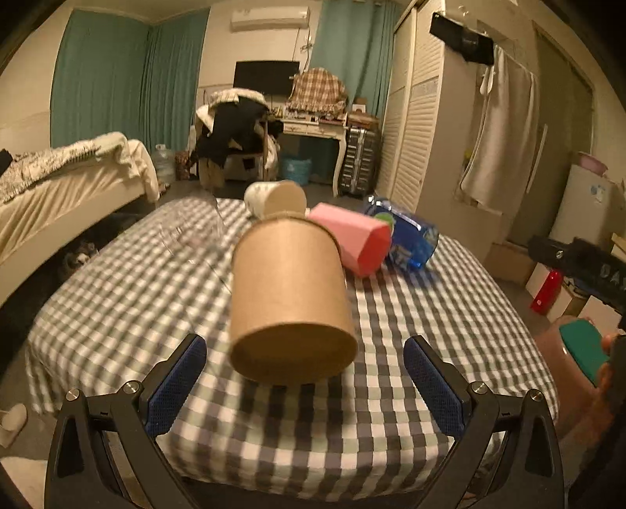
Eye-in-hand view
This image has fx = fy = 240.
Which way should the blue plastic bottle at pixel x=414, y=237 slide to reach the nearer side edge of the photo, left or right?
right
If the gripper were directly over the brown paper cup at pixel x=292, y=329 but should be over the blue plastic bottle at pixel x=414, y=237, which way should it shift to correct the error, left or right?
right
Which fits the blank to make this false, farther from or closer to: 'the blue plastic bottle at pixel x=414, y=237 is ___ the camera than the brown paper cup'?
closer to
